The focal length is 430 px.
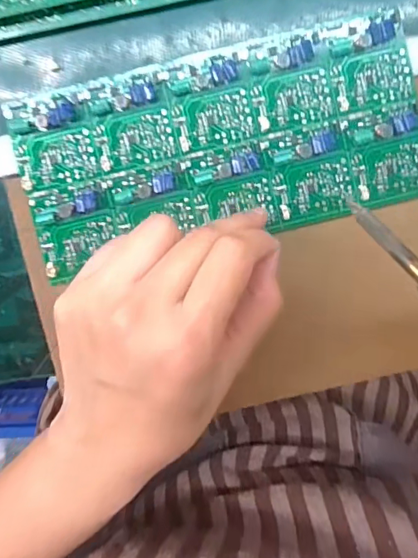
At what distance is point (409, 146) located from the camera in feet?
0.749

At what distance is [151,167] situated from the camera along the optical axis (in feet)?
0.785

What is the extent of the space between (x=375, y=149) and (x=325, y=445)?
19.5cm

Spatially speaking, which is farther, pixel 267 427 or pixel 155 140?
pixel 267 427

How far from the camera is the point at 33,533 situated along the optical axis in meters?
0.229

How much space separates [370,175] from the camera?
23.4 centimetres

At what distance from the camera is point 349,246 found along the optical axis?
0.275m

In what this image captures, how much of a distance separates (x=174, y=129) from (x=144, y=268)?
0.303ft

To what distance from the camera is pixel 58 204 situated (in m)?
0.248

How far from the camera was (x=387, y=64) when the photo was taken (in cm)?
21.5

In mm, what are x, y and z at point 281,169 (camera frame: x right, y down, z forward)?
(41, -64, 236)

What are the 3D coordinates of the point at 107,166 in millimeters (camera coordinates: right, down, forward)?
(-57, -66, 239)

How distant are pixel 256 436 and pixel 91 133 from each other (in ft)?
0.728

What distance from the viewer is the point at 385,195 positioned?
0.238 meters

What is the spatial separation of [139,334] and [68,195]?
0.117m

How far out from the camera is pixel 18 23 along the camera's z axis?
0.735 ft

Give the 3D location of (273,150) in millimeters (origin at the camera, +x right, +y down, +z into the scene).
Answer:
(36, -74, 232)

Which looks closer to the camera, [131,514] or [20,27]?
[20,27]

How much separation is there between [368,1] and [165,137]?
0.147 meters

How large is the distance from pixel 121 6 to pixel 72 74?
0.158 ft

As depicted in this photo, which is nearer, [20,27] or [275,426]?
[20,27]
